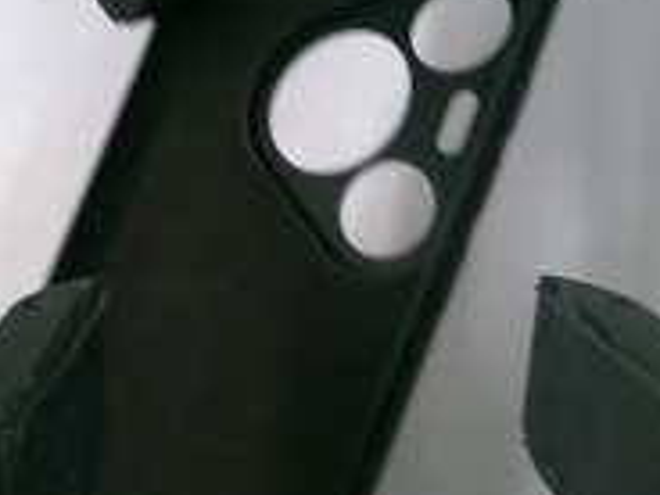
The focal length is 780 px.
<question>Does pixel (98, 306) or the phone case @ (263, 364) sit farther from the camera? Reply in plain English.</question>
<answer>Depth comparison of pixel (98, 306) and the phone case @ (263, 364): the farther is the phone case @ (263, 364).</answer>
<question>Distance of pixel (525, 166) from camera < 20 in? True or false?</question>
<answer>True.</answer>
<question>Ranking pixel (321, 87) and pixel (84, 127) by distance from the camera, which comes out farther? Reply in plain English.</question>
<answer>Given pixel (321, 87) and pixel (84, 127), the farther one from the lens is pixel (84, 127).</answer>
